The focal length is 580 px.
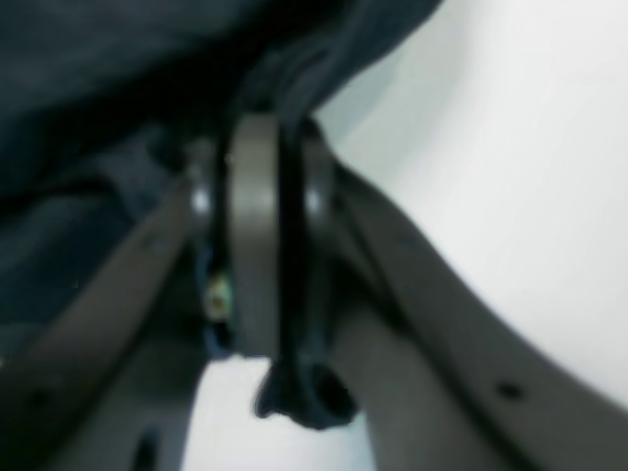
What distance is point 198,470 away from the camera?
0.687ft

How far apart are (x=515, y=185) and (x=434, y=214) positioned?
2.7 centimetres

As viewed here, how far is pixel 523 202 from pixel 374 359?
0.400ft

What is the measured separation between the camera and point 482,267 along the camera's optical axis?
7.66 inches

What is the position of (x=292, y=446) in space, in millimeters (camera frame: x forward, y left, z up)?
(212, 8, -75)

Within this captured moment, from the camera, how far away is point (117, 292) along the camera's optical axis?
7.5 centimetres

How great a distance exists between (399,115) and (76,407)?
131mm

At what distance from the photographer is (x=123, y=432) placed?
0.065 m

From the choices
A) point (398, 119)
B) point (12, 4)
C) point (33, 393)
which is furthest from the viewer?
point (398, 119)

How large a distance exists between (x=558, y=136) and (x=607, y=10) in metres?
0.038

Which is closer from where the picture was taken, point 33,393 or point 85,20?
point 33,393

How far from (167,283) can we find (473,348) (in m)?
0.040

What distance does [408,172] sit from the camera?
175 mm

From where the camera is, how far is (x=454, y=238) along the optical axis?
188 millimetres

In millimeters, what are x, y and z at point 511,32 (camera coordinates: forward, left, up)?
(162, -55, 57)

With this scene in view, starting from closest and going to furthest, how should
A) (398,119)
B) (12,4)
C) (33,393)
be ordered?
1. (33,393)
2. (12,4)
3. (398,119)

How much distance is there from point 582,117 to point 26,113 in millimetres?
156

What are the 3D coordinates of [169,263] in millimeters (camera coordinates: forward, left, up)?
(81, 21, -4)

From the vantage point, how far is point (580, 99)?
6.87 inches

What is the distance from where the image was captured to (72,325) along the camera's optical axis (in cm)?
6.9

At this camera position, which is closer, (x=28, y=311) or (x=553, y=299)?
(x=28, y=311)

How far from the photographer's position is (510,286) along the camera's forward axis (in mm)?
200
